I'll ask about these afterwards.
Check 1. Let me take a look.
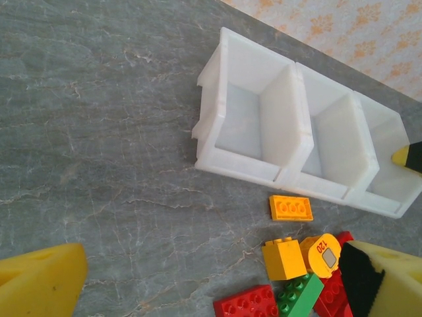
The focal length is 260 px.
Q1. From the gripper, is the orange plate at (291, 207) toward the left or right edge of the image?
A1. right

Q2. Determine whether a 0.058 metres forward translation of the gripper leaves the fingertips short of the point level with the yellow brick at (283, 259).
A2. yes

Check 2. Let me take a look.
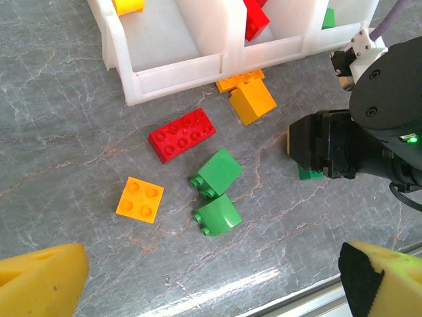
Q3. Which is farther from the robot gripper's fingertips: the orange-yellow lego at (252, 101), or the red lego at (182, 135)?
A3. the orange-yellow lego

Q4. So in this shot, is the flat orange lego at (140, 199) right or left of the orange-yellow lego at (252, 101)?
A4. left

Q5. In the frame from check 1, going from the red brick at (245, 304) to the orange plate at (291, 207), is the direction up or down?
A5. up

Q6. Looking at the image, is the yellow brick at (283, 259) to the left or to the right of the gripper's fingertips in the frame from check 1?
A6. right

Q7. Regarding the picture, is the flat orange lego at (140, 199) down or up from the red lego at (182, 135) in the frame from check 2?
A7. down

